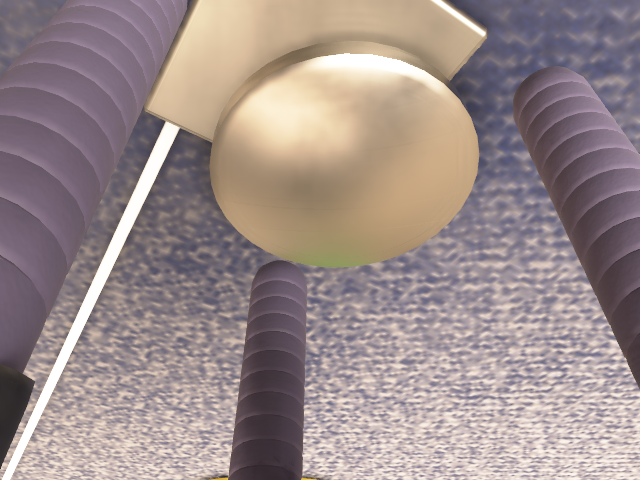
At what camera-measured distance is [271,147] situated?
0.172 metres

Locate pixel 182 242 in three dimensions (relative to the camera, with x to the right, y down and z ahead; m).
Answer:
(-0.057, 0.001, 0.225)

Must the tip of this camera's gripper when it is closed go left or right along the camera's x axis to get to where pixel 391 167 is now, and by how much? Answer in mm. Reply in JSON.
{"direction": "right", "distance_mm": 22}

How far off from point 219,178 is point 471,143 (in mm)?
82

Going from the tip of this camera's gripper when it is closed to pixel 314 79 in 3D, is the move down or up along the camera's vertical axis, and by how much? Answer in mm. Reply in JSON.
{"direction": "up", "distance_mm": 18}

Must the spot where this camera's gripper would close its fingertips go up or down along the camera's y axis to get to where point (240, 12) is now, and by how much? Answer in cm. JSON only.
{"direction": "up", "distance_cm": 3.6}

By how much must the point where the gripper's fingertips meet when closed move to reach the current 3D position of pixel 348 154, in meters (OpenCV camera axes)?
(0.007, 0.000, 0.037)

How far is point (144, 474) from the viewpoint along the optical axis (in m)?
0.384

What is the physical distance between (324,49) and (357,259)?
0.275 feet

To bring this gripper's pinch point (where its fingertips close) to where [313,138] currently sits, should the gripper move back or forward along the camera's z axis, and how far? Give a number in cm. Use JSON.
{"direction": "forward", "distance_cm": 3.2}

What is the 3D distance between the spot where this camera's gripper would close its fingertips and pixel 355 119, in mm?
30

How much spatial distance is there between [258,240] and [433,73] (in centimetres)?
8.5

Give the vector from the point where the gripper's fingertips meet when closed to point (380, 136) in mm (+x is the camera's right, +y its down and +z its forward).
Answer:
(17, -5, 32)

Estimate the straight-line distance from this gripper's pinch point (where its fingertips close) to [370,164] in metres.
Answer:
0.043

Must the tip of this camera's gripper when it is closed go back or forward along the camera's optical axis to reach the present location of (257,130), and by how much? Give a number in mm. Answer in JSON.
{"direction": "forward", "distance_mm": 29}

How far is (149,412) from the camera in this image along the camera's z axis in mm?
323

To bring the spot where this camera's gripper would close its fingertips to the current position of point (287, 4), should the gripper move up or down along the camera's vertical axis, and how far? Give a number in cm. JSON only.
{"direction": "up", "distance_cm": 3.8}

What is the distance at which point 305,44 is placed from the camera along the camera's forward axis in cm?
15.9

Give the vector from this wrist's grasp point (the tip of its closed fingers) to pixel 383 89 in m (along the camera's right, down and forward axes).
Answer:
(0.017, -0.016, 0.021)

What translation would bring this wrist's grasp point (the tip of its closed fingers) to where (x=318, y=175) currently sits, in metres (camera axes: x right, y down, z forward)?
(-0.002, 0.006, 0.042)
